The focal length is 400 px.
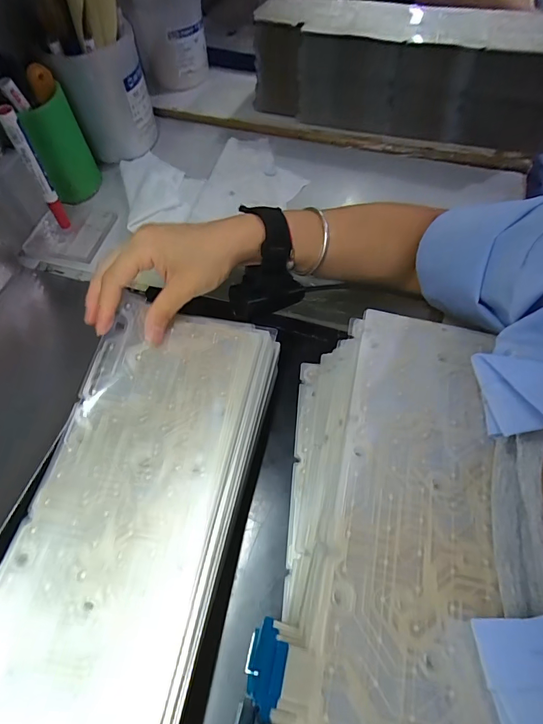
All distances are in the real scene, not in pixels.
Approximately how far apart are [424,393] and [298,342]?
0.506ft

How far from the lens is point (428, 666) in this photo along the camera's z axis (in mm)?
201

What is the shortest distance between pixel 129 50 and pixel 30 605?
0.620 meters

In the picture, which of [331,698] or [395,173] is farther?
[395,173]

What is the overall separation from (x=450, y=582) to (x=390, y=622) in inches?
1.67

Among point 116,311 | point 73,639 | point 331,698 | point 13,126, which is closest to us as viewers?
point 331,698

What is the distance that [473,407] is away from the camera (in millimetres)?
282

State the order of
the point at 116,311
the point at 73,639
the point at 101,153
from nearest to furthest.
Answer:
the point at 73,639, the point at 116,311, the point at 101,153

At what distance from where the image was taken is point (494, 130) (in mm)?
541

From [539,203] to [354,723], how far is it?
13.29 inches

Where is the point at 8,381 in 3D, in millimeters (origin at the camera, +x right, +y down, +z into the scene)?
(-346, 27, 516)

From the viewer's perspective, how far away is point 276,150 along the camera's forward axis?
60.8cm

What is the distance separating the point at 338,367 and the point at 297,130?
0.456m

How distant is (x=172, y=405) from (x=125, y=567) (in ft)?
0.384

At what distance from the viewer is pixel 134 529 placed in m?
0.262

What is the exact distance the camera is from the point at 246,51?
726mm

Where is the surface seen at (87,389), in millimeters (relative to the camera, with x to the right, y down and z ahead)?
(-145, 22, 310)

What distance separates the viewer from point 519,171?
535mm

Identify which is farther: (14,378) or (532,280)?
(14,378)

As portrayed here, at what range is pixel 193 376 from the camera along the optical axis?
32.7cm

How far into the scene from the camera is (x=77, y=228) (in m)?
0.519

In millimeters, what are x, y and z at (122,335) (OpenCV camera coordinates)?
(-125, -22, 330)

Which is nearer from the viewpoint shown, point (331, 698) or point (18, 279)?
point (331, 698)
